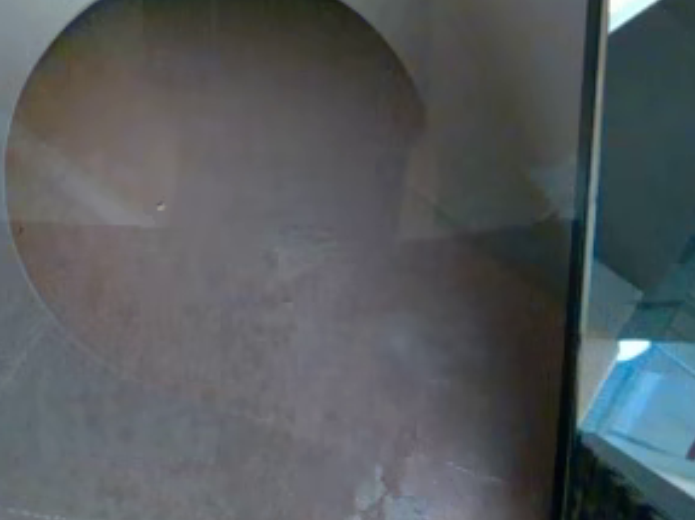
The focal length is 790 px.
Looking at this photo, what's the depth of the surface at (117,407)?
~8.7 cm
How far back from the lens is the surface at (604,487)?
~9.3 cm
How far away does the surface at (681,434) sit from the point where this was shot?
~312.8 cm
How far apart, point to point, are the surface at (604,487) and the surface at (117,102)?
~6.7 cm
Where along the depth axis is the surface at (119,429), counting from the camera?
~8.8 cm
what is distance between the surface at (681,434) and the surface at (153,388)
~333.0 cm
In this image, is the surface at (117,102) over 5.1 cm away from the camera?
yes
